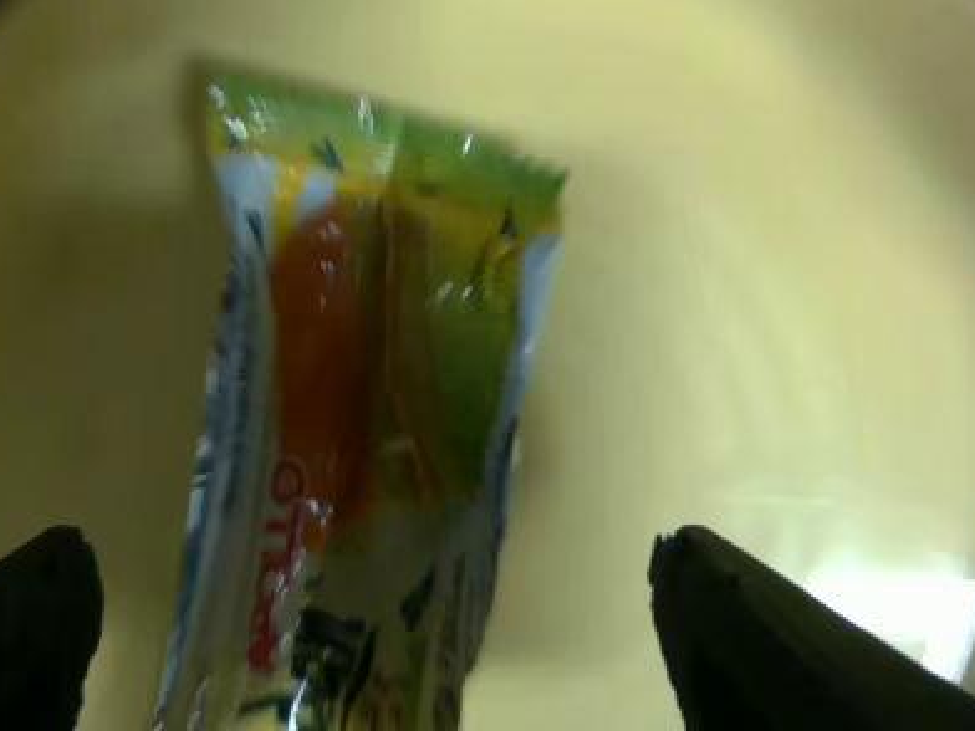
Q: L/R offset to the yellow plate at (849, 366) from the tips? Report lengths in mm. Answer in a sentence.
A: Centering the tool tip on the yellow plate at (849, 366) calls for a sideways translation of 69 mm to the right.
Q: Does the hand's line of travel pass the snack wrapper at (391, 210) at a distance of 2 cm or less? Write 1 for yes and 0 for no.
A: 0
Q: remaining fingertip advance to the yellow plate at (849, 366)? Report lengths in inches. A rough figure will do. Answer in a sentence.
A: The remaining forward travel before the fingers are even with the yellow plate at (849, 366) is 1 in.
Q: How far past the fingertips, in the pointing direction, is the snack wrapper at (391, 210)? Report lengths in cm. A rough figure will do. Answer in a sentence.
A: To be level with the snack wrapper at (391, 210), the gripper must still advance 3 cm.
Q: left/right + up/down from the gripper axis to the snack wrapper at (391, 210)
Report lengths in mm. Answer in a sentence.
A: Move the gripper 4 mm to the right and 33 mm up.
